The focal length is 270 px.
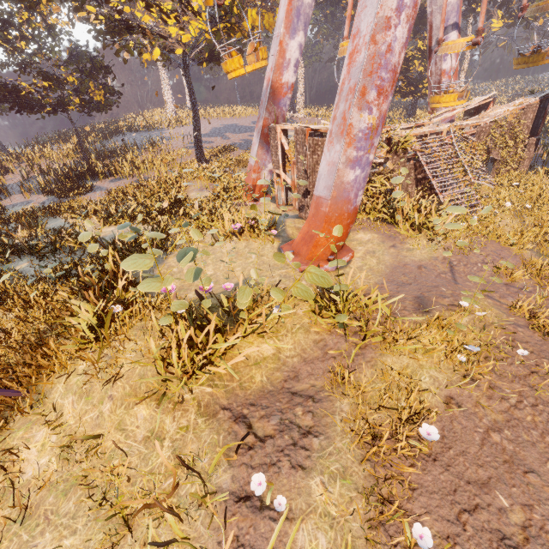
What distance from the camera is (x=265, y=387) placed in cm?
585

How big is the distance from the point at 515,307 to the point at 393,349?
153 inches

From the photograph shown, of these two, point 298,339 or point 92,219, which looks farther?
point 92,219

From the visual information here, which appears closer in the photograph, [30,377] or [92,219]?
[30,377]

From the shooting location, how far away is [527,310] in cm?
695

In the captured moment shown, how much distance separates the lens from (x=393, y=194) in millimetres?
9859

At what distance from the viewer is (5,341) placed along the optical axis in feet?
24.7

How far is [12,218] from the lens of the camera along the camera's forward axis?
1554 cm

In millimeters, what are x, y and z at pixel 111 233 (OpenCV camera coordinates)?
(-7758, -1934, 13031)

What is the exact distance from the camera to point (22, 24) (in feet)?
62.4

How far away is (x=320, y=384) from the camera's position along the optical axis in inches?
223

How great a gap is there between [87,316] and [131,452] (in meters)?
3.11

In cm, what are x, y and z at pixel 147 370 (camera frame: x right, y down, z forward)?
(-253, 190, 546)

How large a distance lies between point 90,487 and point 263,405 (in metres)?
2.99

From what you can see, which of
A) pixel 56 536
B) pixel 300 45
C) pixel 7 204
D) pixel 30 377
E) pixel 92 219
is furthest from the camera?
pixel 7 204

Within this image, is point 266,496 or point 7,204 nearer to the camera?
point 266,496

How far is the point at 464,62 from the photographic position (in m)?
36.2

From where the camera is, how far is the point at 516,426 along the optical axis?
4.46 m

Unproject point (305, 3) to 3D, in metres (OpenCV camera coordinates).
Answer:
(1.41, -12.20, 12.34)

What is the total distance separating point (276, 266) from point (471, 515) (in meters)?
7.52

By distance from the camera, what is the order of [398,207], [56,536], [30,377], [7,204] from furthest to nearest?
1. [7,204]
2. [398,207]
3. [30,377]
4. [56,536]

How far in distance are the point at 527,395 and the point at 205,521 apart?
5.60m

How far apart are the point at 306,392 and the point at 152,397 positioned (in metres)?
3.02
